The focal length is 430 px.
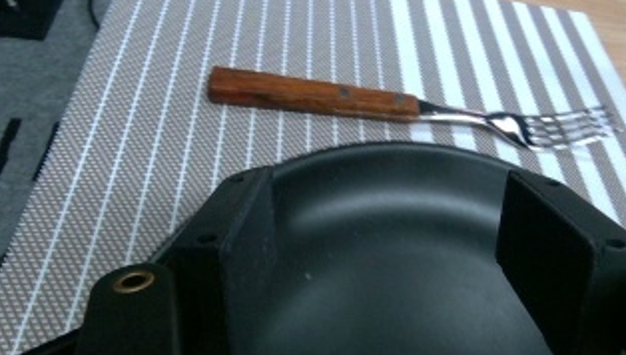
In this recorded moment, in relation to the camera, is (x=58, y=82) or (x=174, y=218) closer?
(x=174, y=218)

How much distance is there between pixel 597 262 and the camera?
0.224 ft

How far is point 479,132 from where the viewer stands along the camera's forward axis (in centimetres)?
21.6

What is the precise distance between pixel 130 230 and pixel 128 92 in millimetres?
69

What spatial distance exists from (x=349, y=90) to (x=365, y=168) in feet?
0.180

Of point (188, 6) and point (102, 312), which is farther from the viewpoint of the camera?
point (188, 6)

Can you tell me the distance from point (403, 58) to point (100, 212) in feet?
0.554

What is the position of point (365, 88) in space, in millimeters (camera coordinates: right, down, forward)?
(26, -43, 208)

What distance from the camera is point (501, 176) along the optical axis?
171 mm

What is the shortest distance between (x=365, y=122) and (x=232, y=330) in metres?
0.149

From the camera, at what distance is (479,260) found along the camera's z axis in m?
0.166

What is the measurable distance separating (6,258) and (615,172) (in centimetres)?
27.1

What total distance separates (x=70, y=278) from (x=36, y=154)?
2.816ft

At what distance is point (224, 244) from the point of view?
0.072 m

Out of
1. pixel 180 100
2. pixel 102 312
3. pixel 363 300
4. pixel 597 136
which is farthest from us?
pixel 597 136

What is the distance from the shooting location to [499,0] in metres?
0.289

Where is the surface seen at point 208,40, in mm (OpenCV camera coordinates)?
(-52, -69, 226)

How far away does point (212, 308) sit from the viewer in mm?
74

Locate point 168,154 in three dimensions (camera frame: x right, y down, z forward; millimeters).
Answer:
(-59, -9, 185)

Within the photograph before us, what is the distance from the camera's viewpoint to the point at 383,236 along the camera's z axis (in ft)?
0.540

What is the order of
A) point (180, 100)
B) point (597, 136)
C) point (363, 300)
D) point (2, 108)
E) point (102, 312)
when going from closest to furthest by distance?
1. point (102, 312)
2. point (363, 300)
3. point (180, 100)
4. point (597, 136)
5. point (2, 108)

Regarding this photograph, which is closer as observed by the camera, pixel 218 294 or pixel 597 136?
pixel 218 294

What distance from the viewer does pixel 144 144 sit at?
0.186 meters
